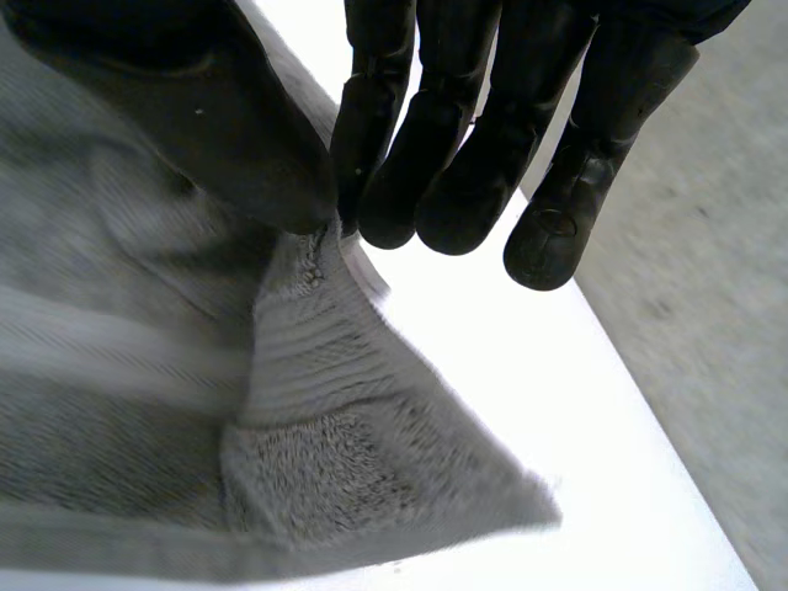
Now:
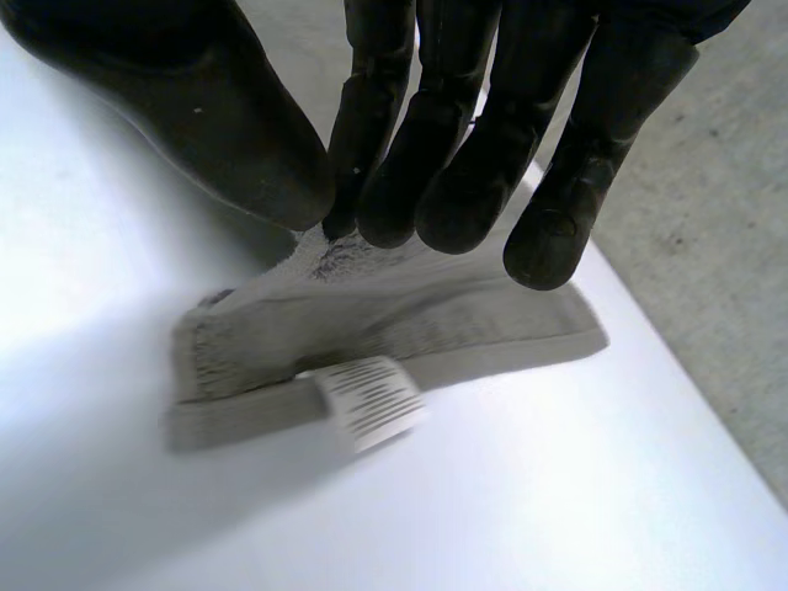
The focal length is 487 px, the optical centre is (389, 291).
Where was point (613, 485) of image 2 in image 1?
[581, 543]
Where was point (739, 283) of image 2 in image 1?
[716, 353]
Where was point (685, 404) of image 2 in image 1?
[657, 459]
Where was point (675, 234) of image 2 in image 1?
[661, 300]
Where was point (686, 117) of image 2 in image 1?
[678, 195]
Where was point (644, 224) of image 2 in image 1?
[633, 287]
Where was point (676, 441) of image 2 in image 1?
[645, 497]
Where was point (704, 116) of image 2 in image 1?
[695, 194]
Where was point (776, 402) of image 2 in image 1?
[741, 463]
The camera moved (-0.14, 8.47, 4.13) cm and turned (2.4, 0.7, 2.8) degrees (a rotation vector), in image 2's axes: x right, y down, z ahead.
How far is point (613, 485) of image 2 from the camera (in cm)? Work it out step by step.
Match in image 1: (581, 543)
Lens distortion: small
Without the rotation = (581, 543) rotated by (-2.4, -0.7, -2.8) degrees = (591, 558)
Parallax in y = 558 - 485 = 73 px
Pixels from centre = 558 - 291 = 267 px
Depth = (focal length * move down - pixels from centre * move ahead) / parallax = (487 * 8.47 - 267 * 4.13) / 73 = (4124.89 - 1102.71) / 73 = 3022.18 / 73 = 41.4 cm
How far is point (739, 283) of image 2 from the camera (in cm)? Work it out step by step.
Match in image 1: (716, 353)
Lens distortion: small
Without the rotation = (716, 353) rotated by (-2.4, -0.7, -2.8) degrees = (712, 357)
Parallax in y = 357 - 283 = 74 px
Pixels from centre = 357 - 291 = 66 px
Depth = (focal length * move down - pixels from centre * move ahead) / parallax = (487 * 8.47 - 66 * 4.13) / 74 = (4124.89 - 272.58) / 74 = 3852.31 / 74 = 52.1 cm
